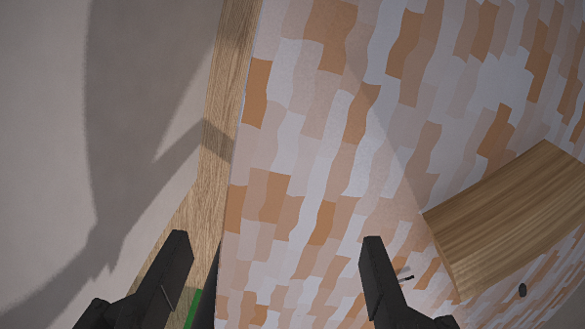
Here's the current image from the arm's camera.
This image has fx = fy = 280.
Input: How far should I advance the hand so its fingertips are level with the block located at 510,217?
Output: 3.2cm.
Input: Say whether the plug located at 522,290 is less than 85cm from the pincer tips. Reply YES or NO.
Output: YES.
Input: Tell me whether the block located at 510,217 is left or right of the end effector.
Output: Right.
